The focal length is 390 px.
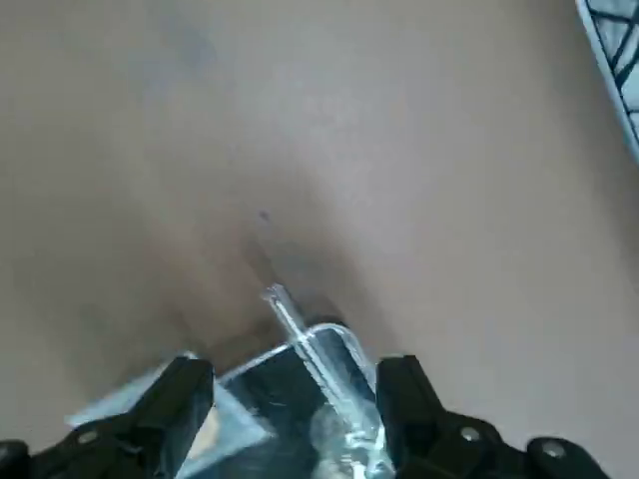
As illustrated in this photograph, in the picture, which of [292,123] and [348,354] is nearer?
[292,123]

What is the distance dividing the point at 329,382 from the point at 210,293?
0.142 meters

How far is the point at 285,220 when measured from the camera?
13.65 inches

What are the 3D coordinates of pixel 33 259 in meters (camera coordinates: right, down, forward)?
(-0.264, 0.015, 0.349)

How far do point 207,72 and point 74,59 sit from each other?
11.2 centimetres

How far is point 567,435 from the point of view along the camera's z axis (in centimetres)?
38.3

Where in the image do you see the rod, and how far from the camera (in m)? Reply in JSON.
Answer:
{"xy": [309, 349], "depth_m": 0.364}

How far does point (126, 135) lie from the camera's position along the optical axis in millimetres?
333

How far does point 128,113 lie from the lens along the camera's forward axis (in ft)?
1.085

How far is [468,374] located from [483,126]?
0.233 meters

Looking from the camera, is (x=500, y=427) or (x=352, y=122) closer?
(x=352, y=122)

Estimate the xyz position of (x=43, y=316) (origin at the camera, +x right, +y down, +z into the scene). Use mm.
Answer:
(-261, 69, 357)

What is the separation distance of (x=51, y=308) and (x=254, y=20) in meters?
0.317

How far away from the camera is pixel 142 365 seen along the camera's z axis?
0.366m

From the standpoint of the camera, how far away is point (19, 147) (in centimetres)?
33.4

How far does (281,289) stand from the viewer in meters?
0.356

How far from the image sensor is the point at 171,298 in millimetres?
356
